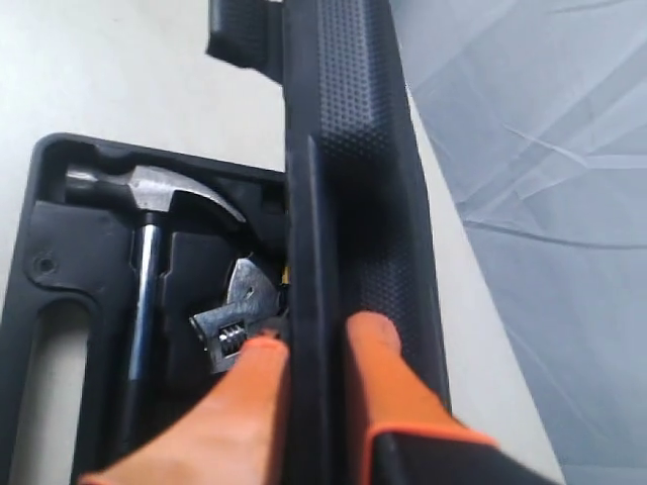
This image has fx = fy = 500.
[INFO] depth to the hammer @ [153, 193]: 10.3 inches
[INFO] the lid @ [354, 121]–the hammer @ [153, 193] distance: 6.8 inches
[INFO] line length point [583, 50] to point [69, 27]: 14.3 inches
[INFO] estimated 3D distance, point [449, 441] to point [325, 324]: 1.8 inches
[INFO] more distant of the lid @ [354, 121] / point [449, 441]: The lid @ [354, 121]
